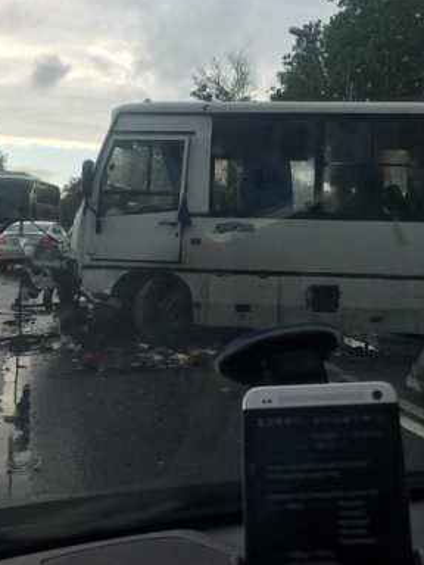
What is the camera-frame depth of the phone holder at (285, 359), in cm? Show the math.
Opposite edges: (215, 359), (335, 352)
Real size parallel to the image plane ~ 25.1 cm
Size in the image = sqrt((335 - 215)**2 + (359 - 352)**2) = 120 px
Focal length ~ 920 px
Depth = focal length * real size / size in the image = 920 * 25.1 / 120 = 192.4 cm
